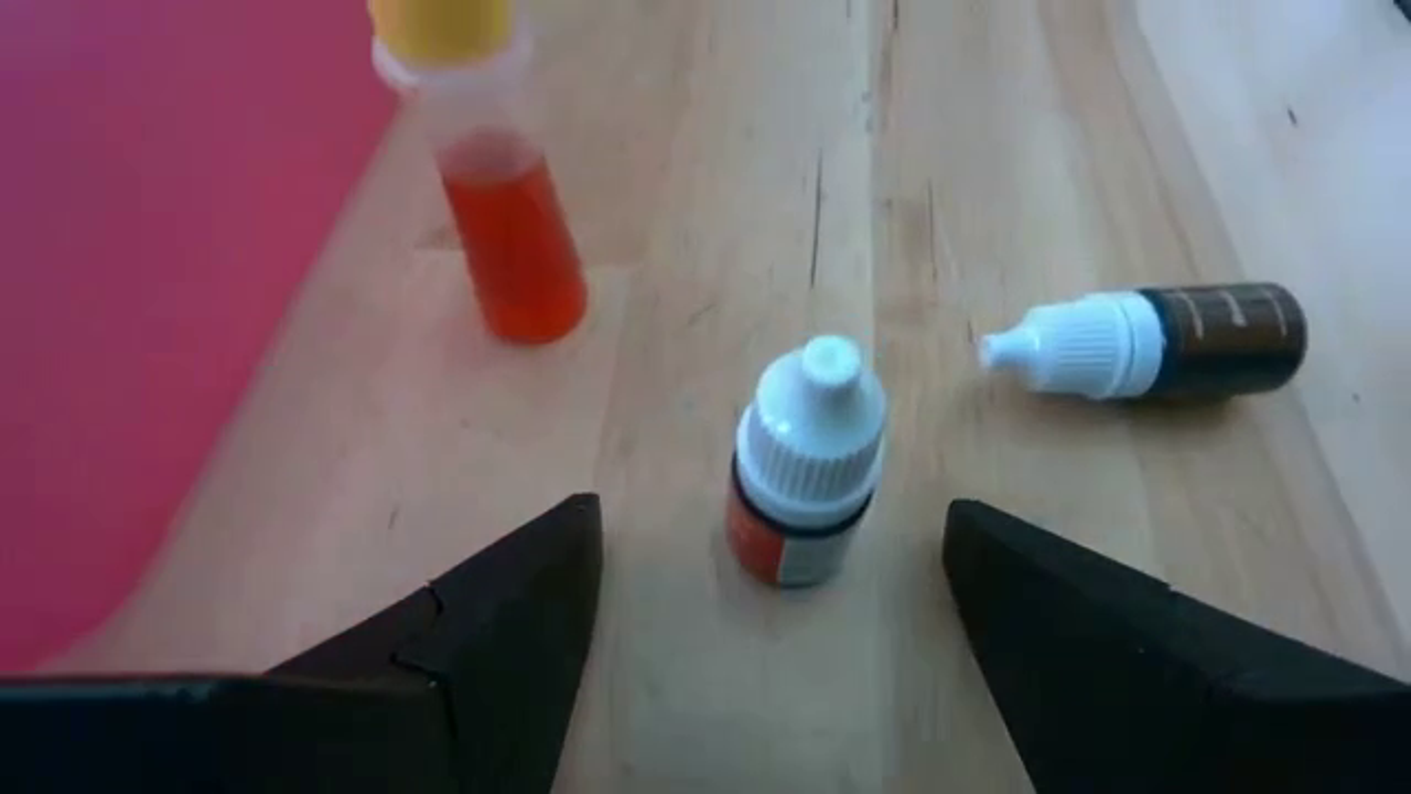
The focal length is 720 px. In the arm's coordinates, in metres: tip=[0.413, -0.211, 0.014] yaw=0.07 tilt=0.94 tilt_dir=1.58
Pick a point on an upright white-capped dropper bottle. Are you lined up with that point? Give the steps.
Upright white-capped dropper bottle: pixel (805, 468)
Spot straight below the gripper: (777, 528)
Gap right in the image ~ -0.003 m
Gap up in the image ~ -0.008 m (measured in the arm's xy plane; from this camera angle, the point appears above the landing spot)
Image right, in the arm's axes = (cos(yaw), sin(yaw)) = (cos(0.07), sin(0.07)) = (0.998, 0.070)
Image up, in the arm's axes = (-sin(yaw), cos(yaw)) = (-0.070, 0.998)
Move = gap right * image right + gap up * image up = -0.003 * (0.998, 0.070) + (-0.008) * (-0.070, 0.998) = (-0.002, -0.008) m
Target = tip + move = (0.413, -0.211) + (-0.002, -0.008) = (0.411, -0.219) m
Distance to move = sqrt((-0.002)**2 + (-0.008)**2) = 0.008 m
Lined up (within 0.02 m)? 0.008 < 0.02, so yes
